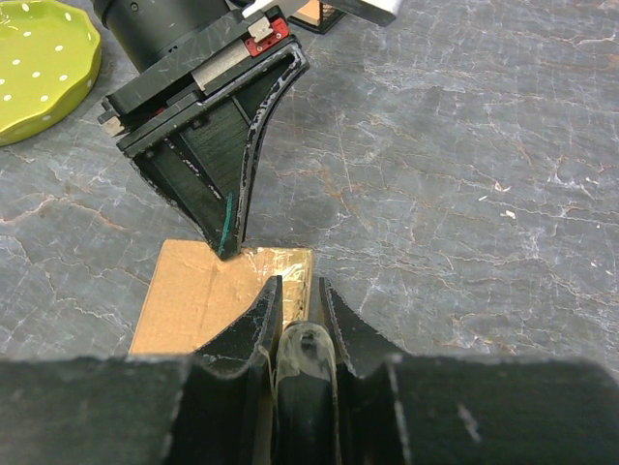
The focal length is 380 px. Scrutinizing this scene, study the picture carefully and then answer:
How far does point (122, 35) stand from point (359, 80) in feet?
0.769

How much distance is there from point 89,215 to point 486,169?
326 mm

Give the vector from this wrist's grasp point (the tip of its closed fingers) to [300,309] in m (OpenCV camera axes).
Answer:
(-0.002, 0.021, 0.060)

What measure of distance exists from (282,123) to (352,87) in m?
0.077

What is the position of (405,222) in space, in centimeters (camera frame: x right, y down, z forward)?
(7.5, -0.8, 28.9)

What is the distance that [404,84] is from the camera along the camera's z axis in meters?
0.353

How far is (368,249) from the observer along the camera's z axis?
280mm

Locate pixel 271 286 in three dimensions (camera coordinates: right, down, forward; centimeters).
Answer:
(-1.4, 2.0, 14.4)

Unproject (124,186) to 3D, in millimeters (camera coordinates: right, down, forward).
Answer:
(-154, -39, 316)

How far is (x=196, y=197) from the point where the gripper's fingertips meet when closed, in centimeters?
9.3

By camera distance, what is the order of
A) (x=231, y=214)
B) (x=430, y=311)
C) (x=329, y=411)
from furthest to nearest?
(x=430, y=311)
(x=231, y=214)
(x=329, y=411)

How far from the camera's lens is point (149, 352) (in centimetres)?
20.5

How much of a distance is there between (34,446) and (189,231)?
0.900 ft

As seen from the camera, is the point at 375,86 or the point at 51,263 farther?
the point at 375,86

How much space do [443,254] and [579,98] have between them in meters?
0.209

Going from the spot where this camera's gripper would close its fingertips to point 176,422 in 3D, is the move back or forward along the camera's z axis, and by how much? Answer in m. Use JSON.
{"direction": "back", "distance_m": 0.107}

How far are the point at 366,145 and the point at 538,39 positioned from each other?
0.222 meters

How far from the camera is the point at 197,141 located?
0.636ft

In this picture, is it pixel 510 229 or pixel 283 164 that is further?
pixel 283 164

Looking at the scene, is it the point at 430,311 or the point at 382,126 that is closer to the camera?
the point at 430,311

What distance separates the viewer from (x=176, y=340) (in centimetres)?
20.8

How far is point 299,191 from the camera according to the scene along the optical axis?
30.6 cm

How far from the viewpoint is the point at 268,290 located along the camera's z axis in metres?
0.138

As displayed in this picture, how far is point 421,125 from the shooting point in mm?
331

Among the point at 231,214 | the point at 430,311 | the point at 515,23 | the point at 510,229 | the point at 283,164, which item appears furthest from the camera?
the point at 515,23

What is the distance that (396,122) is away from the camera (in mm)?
333

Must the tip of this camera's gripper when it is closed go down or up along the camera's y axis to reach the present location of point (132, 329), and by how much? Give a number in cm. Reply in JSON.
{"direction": "down", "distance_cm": 4.6}
